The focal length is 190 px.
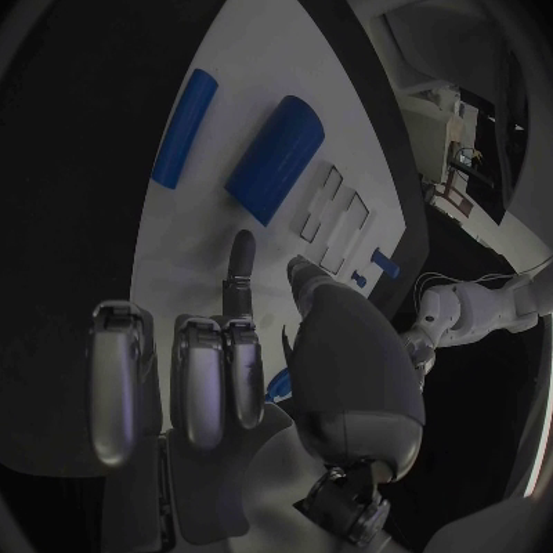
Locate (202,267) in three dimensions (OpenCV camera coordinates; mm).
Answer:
(-53, -6, 127)

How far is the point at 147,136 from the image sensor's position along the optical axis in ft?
0.25

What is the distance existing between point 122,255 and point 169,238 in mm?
34

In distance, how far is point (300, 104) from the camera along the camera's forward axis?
9.0 centimetres

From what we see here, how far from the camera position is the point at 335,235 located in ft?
0.57

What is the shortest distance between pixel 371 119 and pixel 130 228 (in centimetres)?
22.1

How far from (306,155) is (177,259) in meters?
0.10

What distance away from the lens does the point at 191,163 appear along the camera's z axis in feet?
0.31

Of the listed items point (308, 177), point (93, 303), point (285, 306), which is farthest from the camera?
point (285, 306)

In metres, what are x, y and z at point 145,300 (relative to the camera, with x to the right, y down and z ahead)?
(-0.091, 0.012, 0.109)

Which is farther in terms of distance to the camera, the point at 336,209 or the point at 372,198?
the point at 372,198

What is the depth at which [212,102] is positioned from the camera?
3.37 inches

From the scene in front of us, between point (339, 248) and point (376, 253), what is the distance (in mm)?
109

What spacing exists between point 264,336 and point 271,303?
39mm

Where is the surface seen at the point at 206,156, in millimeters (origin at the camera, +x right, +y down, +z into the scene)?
(-40, -58, 98)

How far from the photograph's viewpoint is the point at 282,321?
8.27 inches

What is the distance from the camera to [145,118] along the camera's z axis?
7.2cm

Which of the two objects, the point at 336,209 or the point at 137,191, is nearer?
the point at 137,191

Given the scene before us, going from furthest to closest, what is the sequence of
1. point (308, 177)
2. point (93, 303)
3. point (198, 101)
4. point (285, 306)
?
point (285, 306) → point (308, 177) → point (93, 303) → point (198, 101)

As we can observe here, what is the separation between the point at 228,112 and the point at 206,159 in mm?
26

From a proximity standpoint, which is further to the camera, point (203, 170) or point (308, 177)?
point (308, 177)

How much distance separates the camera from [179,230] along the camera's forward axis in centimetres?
10.7

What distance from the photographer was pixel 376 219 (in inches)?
9.17
